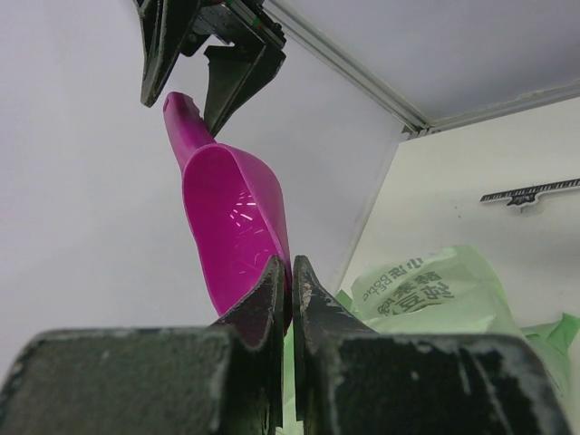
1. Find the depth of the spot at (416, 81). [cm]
Close to 74.7 centimetres.
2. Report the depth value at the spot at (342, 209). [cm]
The spot at (342, 209) sits about 81.2 centimetres away.
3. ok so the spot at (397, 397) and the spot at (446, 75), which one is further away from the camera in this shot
It would be the spot at (446, 75).
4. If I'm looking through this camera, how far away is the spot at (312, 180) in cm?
78.0 centimetres or so.
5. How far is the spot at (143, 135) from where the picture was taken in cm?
64.0 centimetres or so.
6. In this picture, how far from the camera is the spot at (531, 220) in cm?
Depth: 49.1 centimetres.
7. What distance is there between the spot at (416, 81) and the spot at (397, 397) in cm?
I get 81.8 centimetres.
